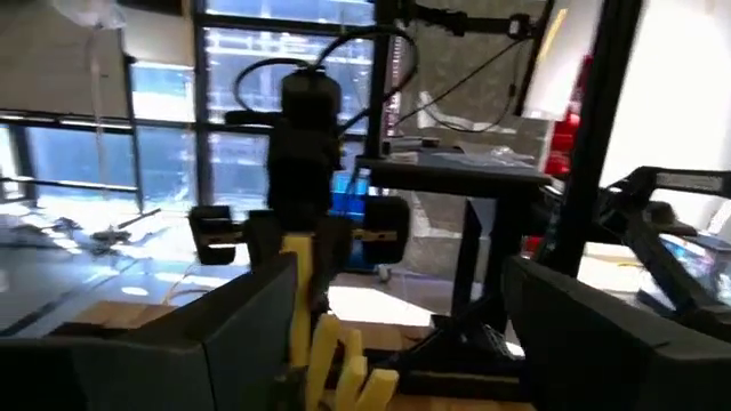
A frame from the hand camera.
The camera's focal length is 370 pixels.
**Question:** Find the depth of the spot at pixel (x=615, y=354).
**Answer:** Roughly 6.4 cm from the viewpoint.

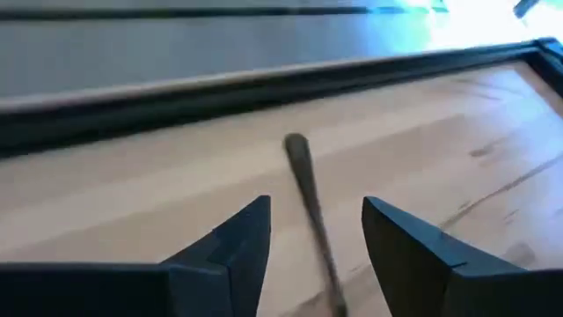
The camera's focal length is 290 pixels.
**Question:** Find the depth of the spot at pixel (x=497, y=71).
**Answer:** Roughly 40.6 cm from the viewpoint.

